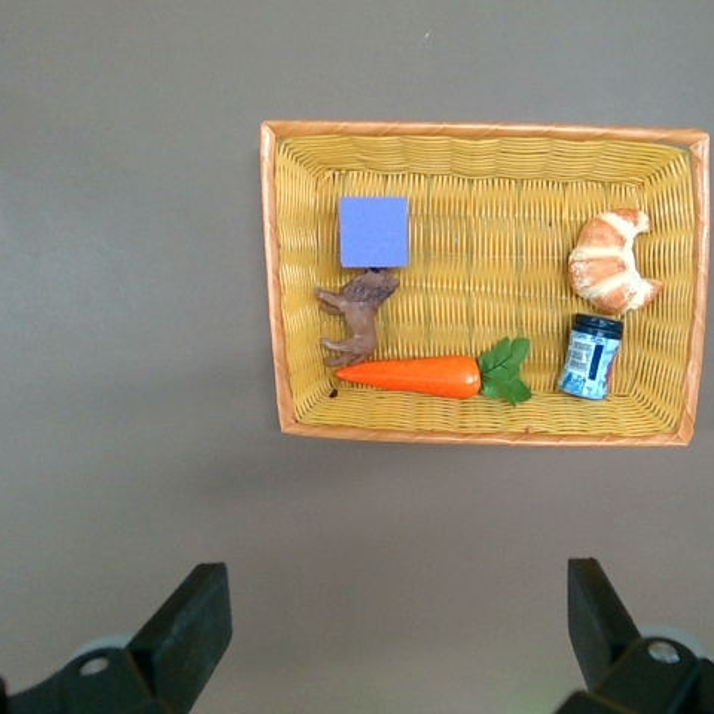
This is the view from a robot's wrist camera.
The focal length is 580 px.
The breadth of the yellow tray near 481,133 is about 39.3cm.
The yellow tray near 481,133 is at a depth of 49.2cm.
